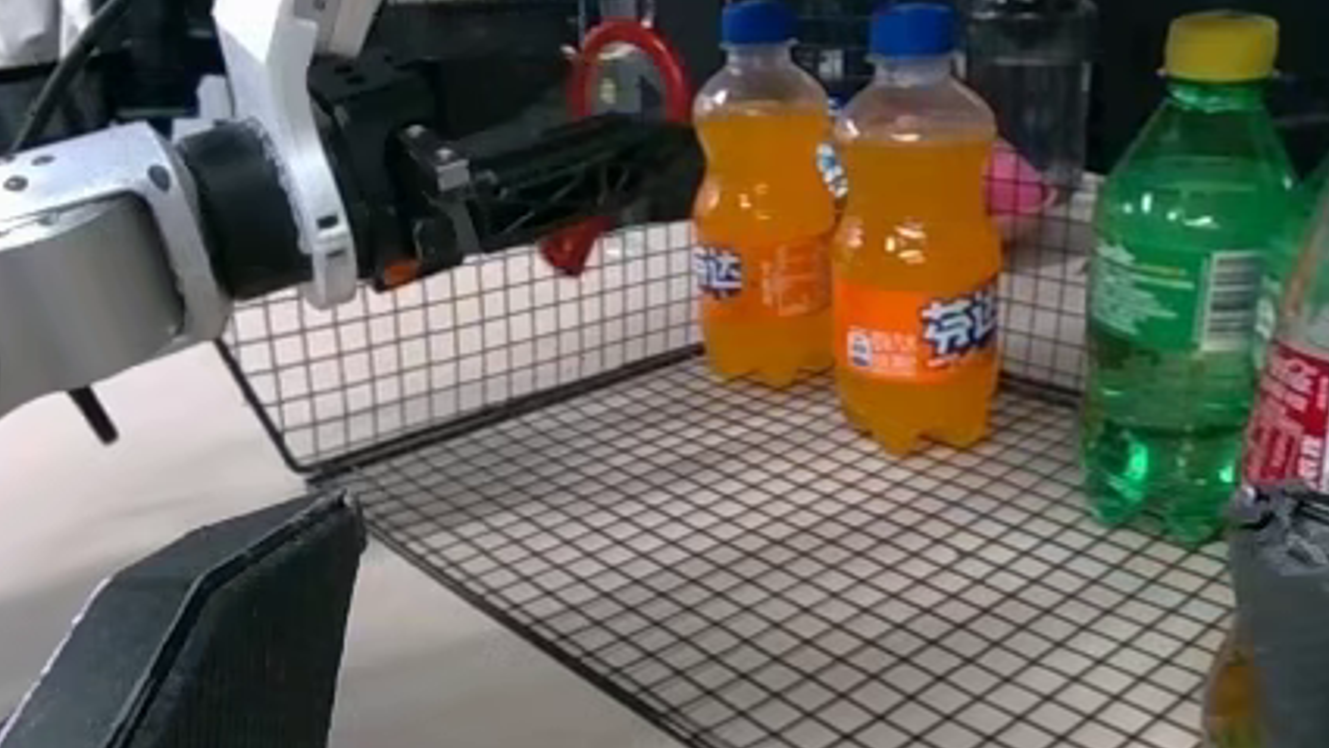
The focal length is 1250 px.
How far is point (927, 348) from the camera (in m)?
0.448
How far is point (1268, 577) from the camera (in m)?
0.095
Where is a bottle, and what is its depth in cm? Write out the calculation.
Pixel: (917, 258)
Edge pixels: (916, 4), (916, 442)
Size in pixels = 442 − 4 = 438 px
Physical size ≈ 15.6 cm
Distance = focal length × physical size / size in pixels = 1250 × 15.6 / 438 = 44.5 cm
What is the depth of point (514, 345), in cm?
59.2
